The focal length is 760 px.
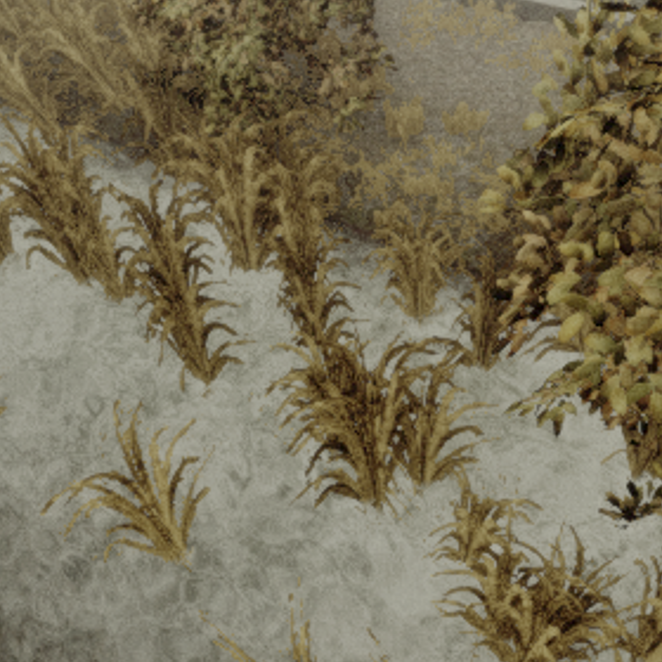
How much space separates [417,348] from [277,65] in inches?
150

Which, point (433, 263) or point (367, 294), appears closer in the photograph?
point (433, 263)

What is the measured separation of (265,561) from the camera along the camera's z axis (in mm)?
5552

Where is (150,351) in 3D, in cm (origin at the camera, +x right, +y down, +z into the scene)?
(-169, 20, 693)

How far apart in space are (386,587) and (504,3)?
695 centimetres

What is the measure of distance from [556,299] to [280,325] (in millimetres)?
3394

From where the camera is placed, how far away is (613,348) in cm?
398

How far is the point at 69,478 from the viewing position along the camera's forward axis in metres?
6.11

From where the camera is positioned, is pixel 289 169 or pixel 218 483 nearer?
pixel 218 483

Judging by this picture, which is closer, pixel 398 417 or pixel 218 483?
pixel 398 417

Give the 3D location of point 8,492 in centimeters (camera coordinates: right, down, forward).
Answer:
(-268, 135, 604)

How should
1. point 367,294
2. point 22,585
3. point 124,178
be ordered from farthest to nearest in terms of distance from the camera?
point 124,178 > point 367,294 > point 22,585

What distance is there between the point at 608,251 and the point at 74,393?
472cm

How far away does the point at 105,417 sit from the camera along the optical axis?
6.49m

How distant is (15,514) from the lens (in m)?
5.91

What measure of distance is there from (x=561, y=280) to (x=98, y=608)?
395 centimetres

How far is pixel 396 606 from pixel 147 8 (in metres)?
5.59

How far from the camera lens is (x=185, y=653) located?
202 inches

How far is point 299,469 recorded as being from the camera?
6040 mm

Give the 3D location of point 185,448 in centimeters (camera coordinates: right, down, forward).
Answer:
(-123, 99, 623)

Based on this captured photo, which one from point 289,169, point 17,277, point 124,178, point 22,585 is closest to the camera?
point 22,585

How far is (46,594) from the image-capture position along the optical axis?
546 cm

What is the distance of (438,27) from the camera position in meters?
8.99
